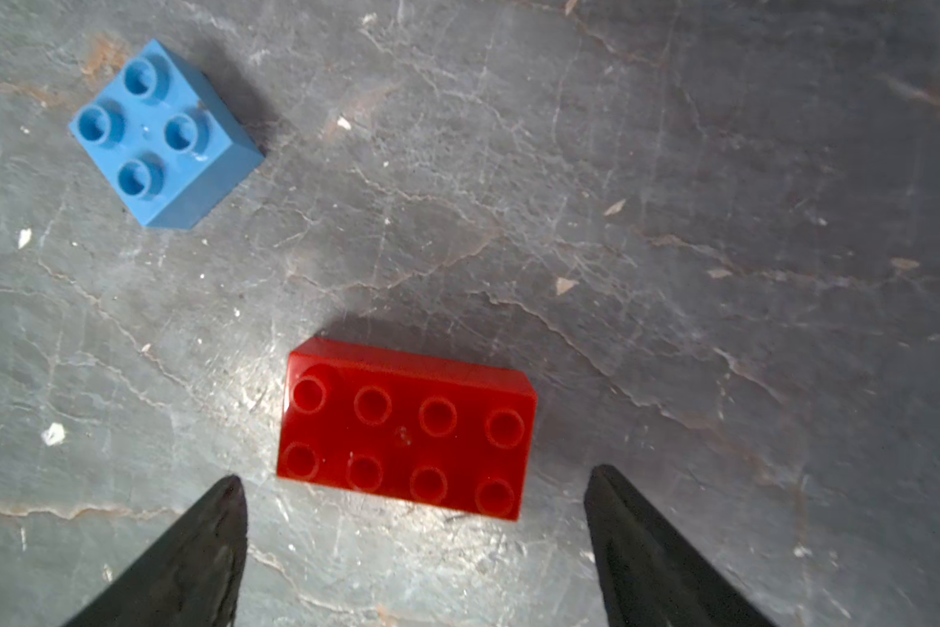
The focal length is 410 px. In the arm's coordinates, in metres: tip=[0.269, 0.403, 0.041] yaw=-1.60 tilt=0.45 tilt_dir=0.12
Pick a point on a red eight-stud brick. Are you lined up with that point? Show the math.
Red eight-stud brick: pixel (406, 429)
Spot straight below the gripper: (416, 494)
Error right in the image ~ -0.002 m
Error up in the image ~ 0.015 m
Image right, in the arm's axes = (cos(yaw), sin(yaw)) = (cos(-1.60), sin(-1.60)) = (-0.029, -1.000)
Image up, in the arm's axes = (-sin(yaw), cos(yaw)) = (1.000, -0.029)
Move = error right * image right + error up * image up = -0.002 * (-0.029, -1.000) + 0.015 * (1.000, -0.029) = (0.015, 0.002) m
Goal = tip + move = (0.269, 0.403) + (0.015, 0.002) = (0.284, 0.405) m
Distance to move = sqrt(0.015**2 + 0.002**2) = 0.015 m
Lined up (within 0.02 m)? 0.015 < 0.02, so yes
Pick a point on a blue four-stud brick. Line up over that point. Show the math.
Blue four-stud brick: pixel (161, 136)
Spot straight below the gripper: (416, 494)
Error right in the image ~ -0.062 m
Error up in the image ~ 0.082 m
Image right, in the arm's axes = (cos(yaw), sin(yaw)) = (cos(-1.60), sin(-1.60)) = (-0.029, -1.000)
Image up, in the arm's axes = (-sin(yaw), cos(yaw)) = (1.000, -0.029)
Move = error right * image right + error up * image up = -0.062 * (-0.029, -1.000) + 0.082 * (1.000, -0.029) = (0.084, 0.060) m
Goal = tip + move = (0.269, 0.403) + (0.084, 0.060) = (0.353, 0.463) m
Distance to move = sqrt(0.084**2 + 0.060**2) = 0.103 m
Lined up already (within 0.02 m)? 0.103 >= 0.02, so no
